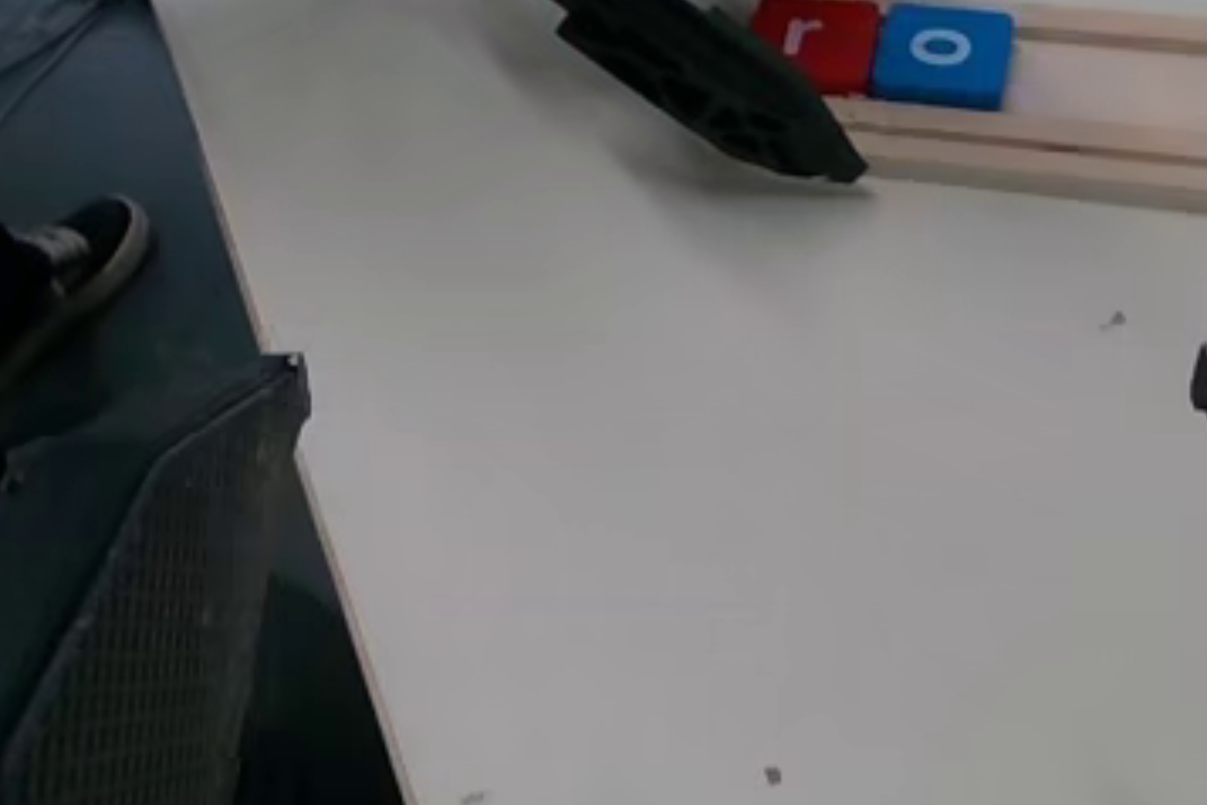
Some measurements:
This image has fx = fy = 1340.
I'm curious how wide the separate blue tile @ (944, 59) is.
1.2 inches
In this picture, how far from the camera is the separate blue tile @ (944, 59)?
12.3 inches
